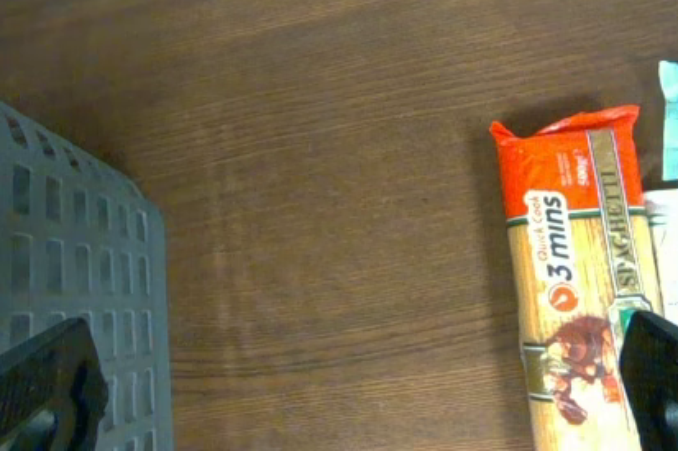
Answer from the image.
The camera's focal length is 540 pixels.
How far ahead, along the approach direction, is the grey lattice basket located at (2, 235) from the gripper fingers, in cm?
12.2 centimeters

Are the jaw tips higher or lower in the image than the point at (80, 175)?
lower

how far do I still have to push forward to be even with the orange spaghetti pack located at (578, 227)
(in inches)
7.9 inches

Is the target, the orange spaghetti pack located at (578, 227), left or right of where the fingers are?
right

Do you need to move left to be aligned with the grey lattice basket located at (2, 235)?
yes

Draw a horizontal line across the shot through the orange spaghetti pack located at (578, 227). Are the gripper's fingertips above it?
no

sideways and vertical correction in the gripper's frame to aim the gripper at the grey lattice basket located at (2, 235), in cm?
15.8 centimeters to the left, 6.1 centimeters down

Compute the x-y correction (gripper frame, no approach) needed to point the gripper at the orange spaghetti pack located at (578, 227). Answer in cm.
13.1 centimeters to the right, 10.8 centimeters down

